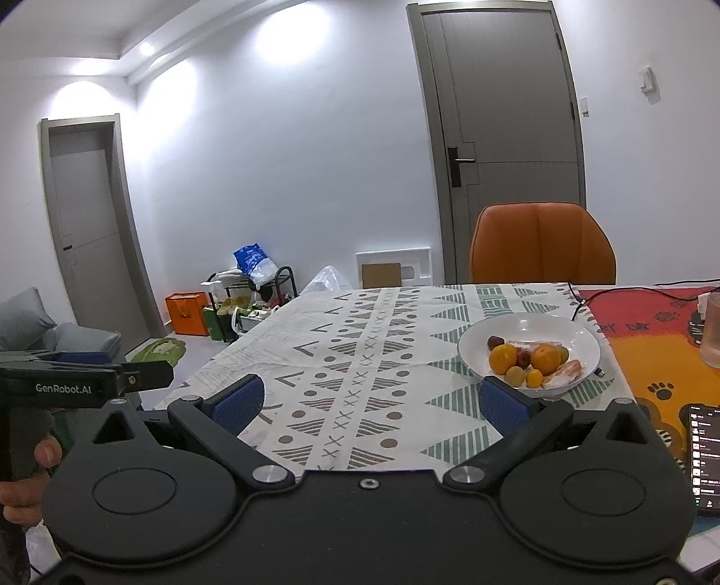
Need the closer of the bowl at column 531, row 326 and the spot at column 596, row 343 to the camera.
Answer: The spot at column 596, row 343
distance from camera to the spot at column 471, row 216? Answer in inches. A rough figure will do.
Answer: 72 inches
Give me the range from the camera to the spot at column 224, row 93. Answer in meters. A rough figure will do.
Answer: 1.90 meters
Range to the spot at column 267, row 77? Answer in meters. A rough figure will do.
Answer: 1.80 meters
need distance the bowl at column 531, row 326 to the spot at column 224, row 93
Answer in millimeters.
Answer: 2419 millimeters
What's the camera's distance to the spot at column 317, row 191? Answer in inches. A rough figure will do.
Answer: 79 inches
